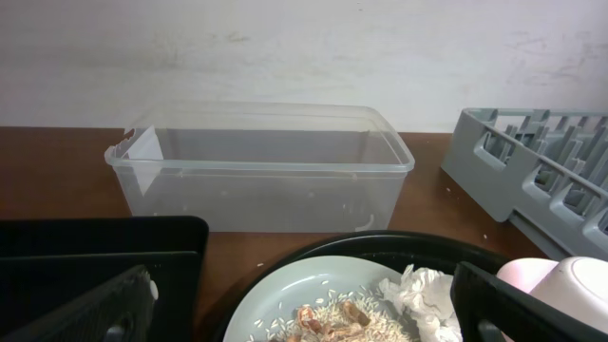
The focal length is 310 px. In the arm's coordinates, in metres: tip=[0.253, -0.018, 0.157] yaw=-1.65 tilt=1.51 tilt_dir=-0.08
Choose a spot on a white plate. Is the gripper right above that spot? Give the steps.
White plate: at (292, 288)
Going straight down, the gripper lands: below the image
Gap right in the image: about -0.002 m
Gap up in the image: about 0.126 m
Image right, in the arm's axes = (cos(yaw), sin(yaw)) = (cos(-1.65), sin(-1.65)) = (-0.079, -0.997)
Image up, in the arm's axes = (-sin(yaw), cos(yaw)) = (0.997, -0.079)
Move = gap right * image right + gap up * image up = -0.002 * (-0.079, -0.997) + 0.126 * (0.997, -0.079) = (0.126, -0.008) m
Target = tip + move = (0.253, -0.018) + (0.126, -0.008) = (0.379, -0.026) m
Distance to move = sqrt(0.126^2 + (-0.008)^2) = 0.126 m
Lined up (within 0.02 m)? 0.126 >= 0.02, so no
